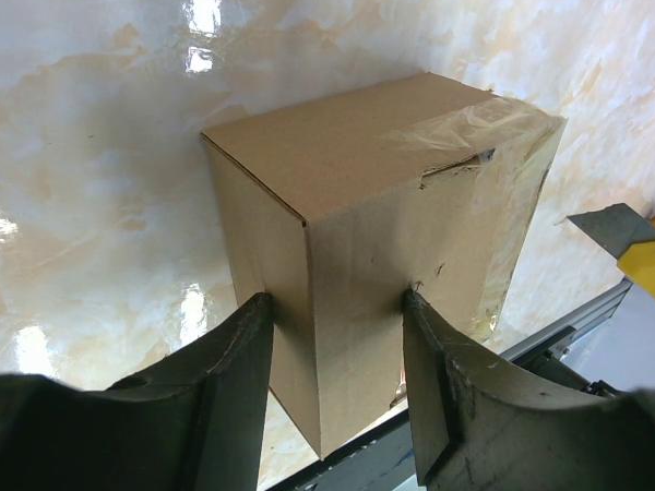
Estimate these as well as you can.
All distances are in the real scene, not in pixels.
The distance of point (42, 275) from point (194, 28) is about 3.3 inches.
The distance from the camera to point (106, 12) is 4.0 inches.
Of the two, point (475, 435) and point (109, 225), the farther is point (109, 225).
Relative to the camera, point (42, 275) sits at a depth of 4.9 inches.
In this image, the depth of point (630, 338) is roughly 28.8 inches.
From point (106, 12) to point (475, 435) it is 4.7 inches.
The scene depth at point (282, 63) is 5.4 inches.
